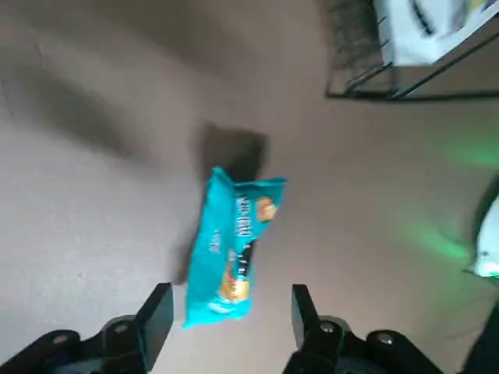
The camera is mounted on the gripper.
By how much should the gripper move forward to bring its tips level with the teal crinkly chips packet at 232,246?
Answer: 3.7 cm
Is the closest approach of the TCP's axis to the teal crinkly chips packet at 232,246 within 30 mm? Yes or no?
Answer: yes
